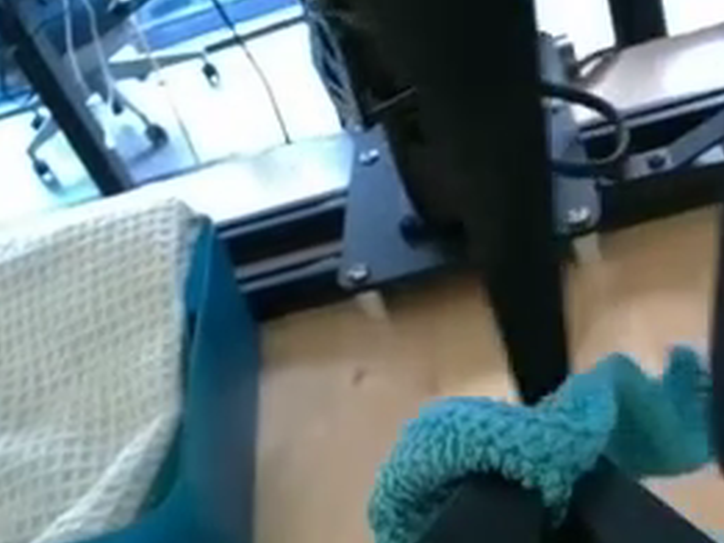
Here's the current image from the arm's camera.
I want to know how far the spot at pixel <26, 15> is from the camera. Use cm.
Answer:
Depth: 190.3 cm.
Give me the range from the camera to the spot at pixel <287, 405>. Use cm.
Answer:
I'd estimate 41.4 cm.
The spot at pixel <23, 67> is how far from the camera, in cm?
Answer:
It's roughly 193.1 cm from the lens.
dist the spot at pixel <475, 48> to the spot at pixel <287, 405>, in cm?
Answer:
Straight line: 32.6 cm.
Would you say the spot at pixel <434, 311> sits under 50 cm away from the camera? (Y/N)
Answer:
Y.
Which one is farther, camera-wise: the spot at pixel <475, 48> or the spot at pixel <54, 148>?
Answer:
My answer is the spot at pixel <54, 148>.
